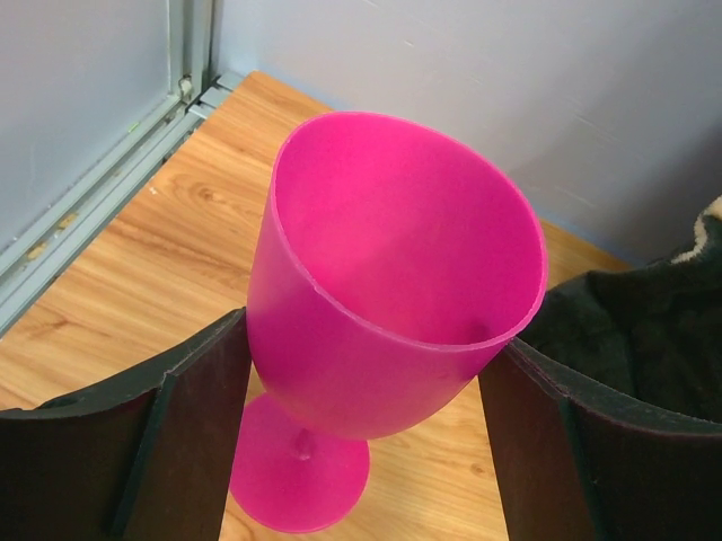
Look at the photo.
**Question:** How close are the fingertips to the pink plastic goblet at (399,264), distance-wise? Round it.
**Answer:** 3 cm.

